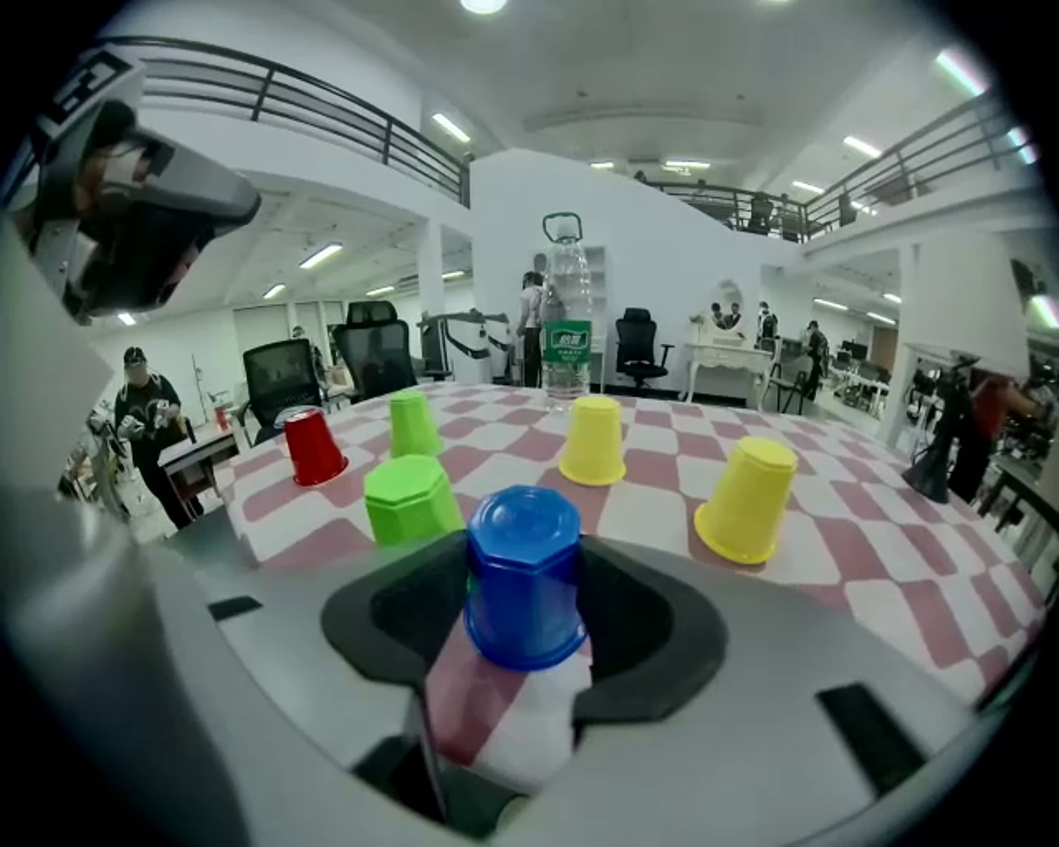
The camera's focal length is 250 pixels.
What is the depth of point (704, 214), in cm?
215.3
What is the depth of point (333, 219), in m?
2.252
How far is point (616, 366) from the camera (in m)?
2.917
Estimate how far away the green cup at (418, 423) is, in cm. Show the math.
Physical span ≈ 5.1 cm
Endpoints: (391, 424), (433, 423)
Apparent span = √((433 - 391)² + (424 - 423)²) = 42 px
Depth = focal length · physical span / apparent span = 250 · 5.1 / 42 = 30.4 cm
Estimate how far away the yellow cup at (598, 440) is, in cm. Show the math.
Physical span ≈ 5.3 cm
Endpoints: (568, 440), (621, 440)
Apparent span = 621 - 568 = 53 px
Depth = focal length · physical span / apparent span = 250 · 5.3 / 53 = 25.0 cm
